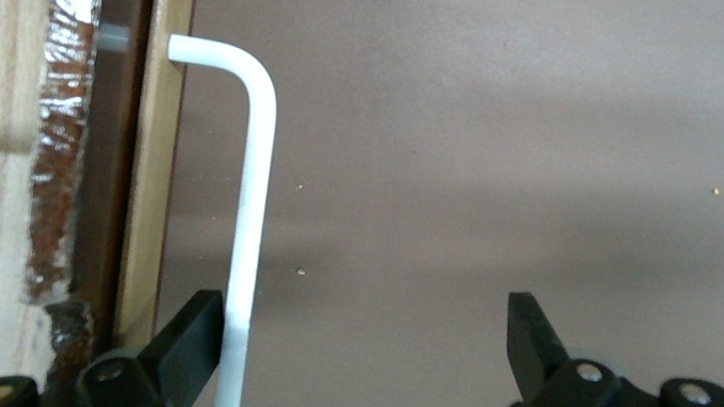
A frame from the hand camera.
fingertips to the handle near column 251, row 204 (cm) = 6.4
